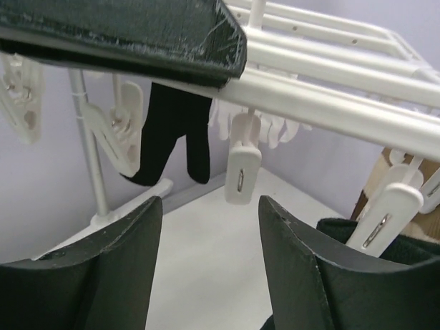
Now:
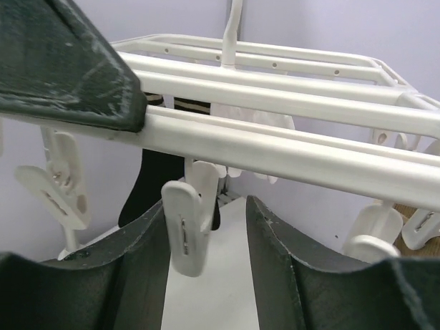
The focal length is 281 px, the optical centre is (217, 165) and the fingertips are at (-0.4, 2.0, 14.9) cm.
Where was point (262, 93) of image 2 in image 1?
[300, 58]
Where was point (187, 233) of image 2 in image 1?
[244, 178]
